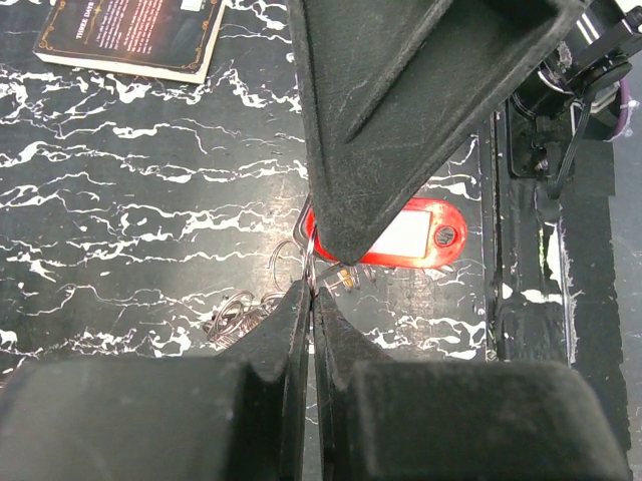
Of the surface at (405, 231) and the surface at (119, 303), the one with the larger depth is the surface at (119, 303).
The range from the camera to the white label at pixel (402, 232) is 11.8cm.
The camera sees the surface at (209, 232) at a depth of 43.4cm.
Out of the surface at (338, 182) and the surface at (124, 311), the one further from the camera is the surface at (124, 311).
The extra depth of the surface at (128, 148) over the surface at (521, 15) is 37.2cm.
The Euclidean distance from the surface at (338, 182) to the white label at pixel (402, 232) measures 2.6cm.
